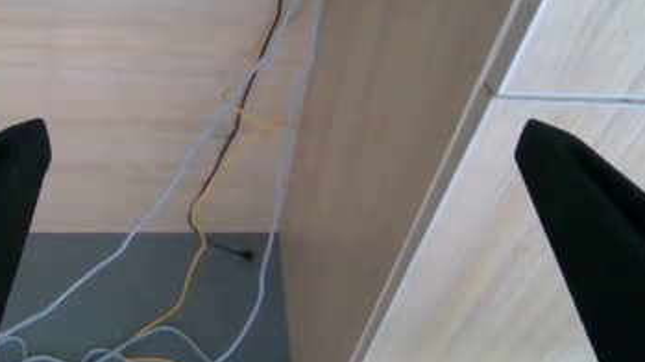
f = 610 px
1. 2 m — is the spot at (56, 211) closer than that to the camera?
Yes.
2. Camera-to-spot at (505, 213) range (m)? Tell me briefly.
Looks like 0.529 m.
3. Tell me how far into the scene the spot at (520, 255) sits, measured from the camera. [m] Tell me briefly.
Close to 0.578 m.
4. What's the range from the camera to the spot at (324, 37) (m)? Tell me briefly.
The camera is 0.870 m from the spot at (324, 37).
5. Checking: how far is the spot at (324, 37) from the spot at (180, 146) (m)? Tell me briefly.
approx 0.367 m
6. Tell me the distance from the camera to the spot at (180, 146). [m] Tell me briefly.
About 1.092 m from the camera.
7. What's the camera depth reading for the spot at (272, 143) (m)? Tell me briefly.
About 1.101 m.
